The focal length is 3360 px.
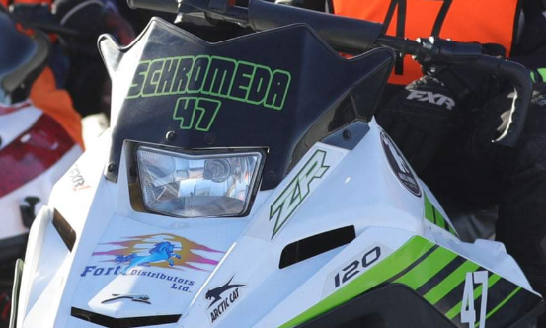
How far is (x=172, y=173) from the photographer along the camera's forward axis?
21.0 feet

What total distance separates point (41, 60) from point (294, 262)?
13.1ft

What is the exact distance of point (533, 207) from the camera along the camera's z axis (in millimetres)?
7384

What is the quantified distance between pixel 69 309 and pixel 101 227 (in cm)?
30

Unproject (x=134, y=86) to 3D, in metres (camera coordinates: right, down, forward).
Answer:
(-0.27, -0.15, 6.68)

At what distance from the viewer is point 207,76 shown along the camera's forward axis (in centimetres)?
656

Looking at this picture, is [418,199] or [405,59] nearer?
[418,199]

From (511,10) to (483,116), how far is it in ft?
1.90

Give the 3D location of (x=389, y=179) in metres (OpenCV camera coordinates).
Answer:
(0.23, 0.03, 6.60)

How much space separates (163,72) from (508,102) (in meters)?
1.18

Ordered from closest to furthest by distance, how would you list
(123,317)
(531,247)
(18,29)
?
(123,317) → (531,247) → (18,29)

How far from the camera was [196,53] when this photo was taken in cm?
666

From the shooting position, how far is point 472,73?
7.67 meters

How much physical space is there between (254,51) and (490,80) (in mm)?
1272

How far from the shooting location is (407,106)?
758 centimetres

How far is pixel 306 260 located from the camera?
20.3 feet

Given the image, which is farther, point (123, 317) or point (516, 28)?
point (516, 28)

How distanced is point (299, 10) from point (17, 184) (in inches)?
118

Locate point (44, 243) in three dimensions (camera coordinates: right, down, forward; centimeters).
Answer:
(-43, 15, 638)

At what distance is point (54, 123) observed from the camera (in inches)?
402

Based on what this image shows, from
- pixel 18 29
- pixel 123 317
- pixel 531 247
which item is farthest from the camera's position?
pixel 18 29

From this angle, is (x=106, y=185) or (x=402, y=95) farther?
(x=402, y=95)

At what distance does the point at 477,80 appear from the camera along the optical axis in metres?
7.71
